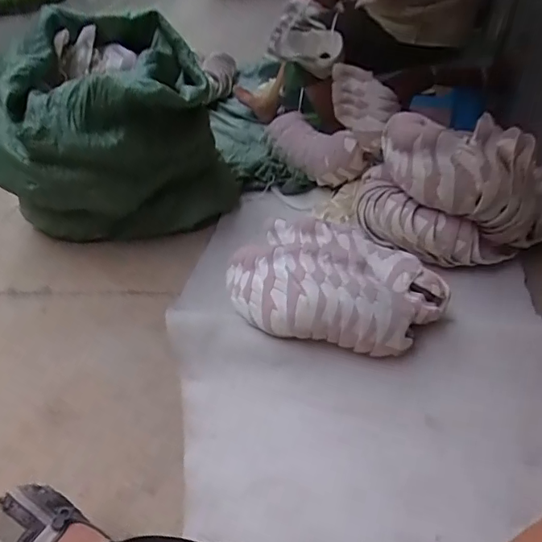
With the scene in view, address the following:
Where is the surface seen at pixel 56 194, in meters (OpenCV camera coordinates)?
(-0.543, -0.194, 1.201)

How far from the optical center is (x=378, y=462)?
0.795m

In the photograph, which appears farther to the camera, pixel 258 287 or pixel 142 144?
pixel 142 144

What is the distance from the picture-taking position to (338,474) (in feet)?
2.556

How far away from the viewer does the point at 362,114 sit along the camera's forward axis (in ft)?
4.615

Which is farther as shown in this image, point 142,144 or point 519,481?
point 142,144

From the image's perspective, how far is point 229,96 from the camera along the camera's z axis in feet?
7.576

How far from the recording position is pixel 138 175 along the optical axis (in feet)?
3.923

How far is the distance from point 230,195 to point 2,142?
25.16 inches

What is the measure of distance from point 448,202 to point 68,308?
0.930 meters

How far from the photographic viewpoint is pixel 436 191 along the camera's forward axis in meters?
1.127

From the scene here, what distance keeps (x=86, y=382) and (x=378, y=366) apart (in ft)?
1.911

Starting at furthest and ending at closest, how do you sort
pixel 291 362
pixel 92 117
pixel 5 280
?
pixel 5 280 → pixel 92 117 → pixel 291 362

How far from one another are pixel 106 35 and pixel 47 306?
0.804 metres

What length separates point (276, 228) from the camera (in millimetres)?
1208

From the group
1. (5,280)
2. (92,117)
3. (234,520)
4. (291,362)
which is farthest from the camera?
(5,280)

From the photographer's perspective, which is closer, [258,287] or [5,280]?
[258,287]

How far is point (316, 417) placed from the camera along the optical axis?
0.860 meters

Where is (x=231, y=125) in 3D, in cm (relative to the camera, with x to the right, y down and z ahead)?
(-17.8, -65.0, 216.8)

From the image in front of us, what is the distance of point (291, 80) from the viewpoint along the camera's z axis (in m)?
1.739

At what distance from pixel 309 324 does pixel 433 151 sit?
0.567 meters

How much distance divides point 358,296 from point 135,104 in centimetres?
69.2

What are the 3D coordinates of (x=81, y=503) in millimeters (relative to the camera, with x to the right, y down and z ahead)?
(-308, 379, 752)
